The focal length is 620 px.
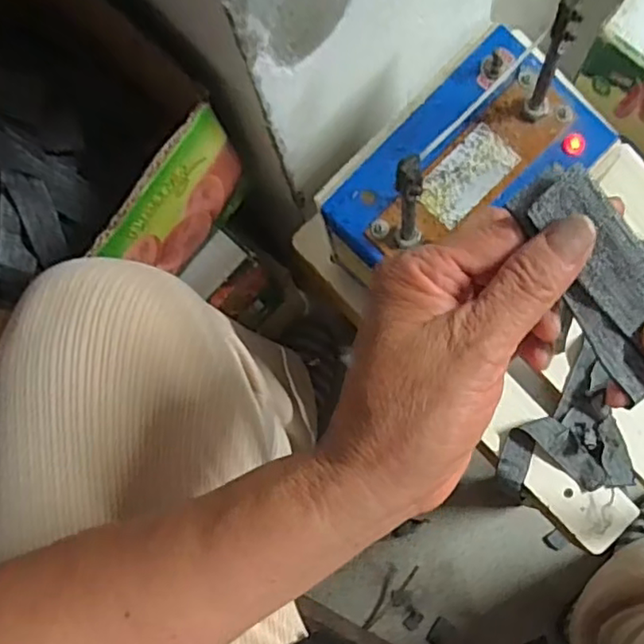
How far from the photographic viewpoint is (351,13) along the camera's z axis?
44.1 cm

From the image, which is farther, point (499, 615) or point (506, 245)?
point (499, 615)

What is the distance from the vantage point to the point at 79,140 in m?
0.530

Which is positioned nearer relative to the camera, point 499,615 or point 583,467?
point 583,467

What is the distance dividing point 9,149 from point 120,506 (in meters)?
0.298

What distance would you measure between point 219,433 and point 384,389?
0.180m

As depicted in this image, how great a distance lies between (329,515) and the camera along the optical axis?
0.217m

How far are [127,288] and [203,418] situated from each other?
0.251 ft

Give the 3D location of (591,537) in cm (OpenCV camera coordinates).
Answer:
(22.4, 17.8, 46.4)

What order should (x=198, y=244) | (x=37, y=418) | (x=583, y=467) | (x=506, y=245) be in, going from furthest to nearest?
(x=198, y=244), (x=583, y=467), (x=37, y=418), (x=506, y=245)

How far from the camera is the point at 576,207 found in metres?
0.220

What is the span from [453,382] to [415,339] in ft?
0.065

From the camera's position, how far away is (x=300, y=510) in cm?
22.0

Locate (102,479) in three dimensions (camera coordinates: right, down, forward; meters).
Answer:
(-0.107, 0.082, 0.328)

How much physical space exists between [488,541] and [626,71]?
0.586 m

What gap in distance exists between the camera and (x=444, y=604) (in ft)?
2.348

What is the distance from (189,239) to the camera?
52.8cm

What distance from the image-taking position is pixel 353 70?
19.14 inches

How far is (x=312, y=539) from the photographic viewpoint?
0.222 meters

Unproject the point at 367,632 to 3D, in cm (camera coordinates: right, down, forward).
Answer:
(5.3, 37.8, 70.3)

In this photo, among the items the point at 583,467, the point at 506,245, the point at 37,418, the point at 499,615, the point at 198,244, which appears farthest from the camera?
the point at 499,615

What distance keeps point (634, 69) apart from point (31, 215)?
64.5 centimetres
